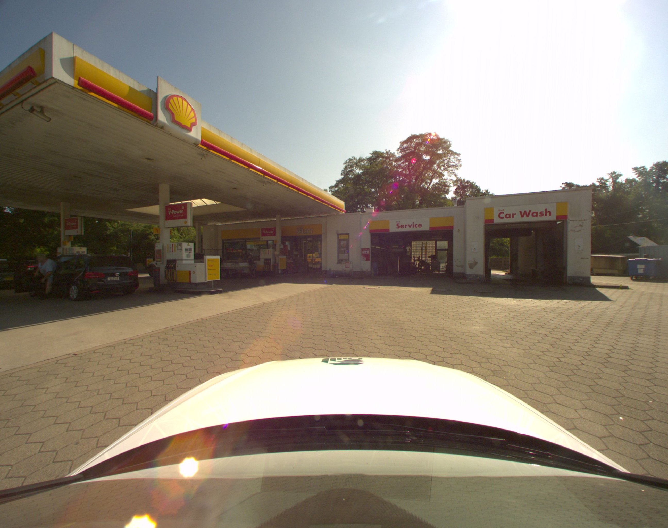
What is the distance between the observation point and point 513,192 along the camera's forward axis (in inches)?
503

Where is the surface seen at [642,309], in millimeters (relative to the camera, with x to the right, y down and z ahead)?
(7156, 1082, 5887)

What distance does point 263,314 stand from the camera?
6.09m

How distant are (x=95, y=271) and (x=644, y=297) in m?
17.4

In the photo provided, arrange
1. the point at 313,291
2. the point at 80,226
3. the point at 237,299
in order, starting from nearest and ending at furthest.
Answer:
the point at 237,299 → the point at 313,291 → the point at 80,226

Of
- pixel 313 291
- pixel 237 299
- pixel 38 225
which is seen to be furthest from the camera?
pixel 38 225

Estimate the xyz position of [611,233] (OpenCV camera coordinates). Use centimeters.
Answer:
(6340, -664, 5814)

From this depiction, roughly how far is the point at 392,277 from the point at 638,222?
300 ft

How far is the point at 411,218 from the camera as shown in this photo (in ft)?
54.8

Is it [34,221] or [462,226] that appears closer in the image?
[462,226]

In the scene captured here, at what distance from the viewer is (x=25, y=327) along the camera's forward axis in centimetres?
501

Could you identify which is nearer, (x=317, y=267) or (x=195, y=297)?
(x=195, y=297)

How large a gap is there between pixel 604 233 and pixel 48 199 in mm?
91468

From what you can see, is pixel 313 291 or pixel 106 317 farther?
pixel 313 291

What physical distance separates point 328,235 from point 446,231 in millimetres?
11782

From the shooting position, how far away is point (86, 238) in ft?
91.7

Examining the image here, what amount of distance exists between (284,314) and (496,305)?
5.71 m

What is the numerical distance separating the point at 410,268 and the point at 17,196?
88.5 feet

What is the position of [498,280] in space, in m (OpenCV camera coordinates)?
(7.81, 0.88, 12.20)

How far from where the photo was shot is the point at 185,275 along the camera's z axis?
10.6m

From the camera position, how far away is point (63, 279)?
355 inches

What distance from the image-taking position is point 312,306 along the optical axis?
269 inches

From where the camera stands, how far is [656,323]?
479cm
